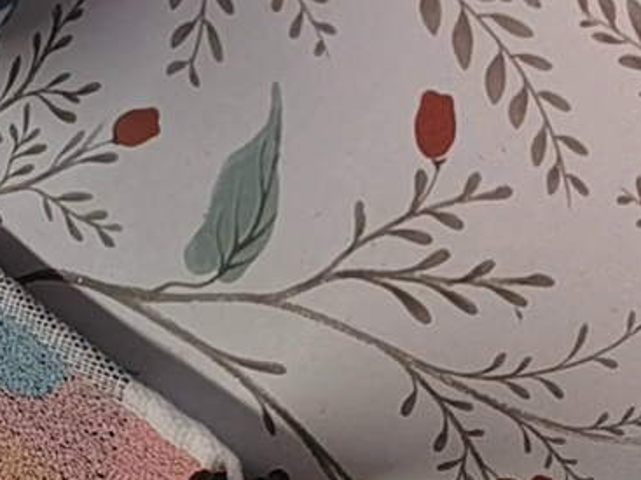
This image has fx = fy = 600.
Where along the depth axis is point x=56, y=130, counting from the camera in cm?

Maybe 10.2 cm.

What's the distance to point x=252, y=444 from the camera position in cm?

Close to 9.8 cm.

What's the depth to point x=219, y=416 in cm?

Depth: 9.9 cm.

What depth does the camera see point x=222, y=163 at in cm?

Point x=222, y=163 sits about 9.4 cm away.

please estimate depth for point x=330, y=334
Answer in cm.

The camera is 9.3 cm from point x=330, y=334.

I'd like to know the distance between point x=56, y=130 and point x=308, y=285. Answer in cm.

Estimated: 5.5 cm.

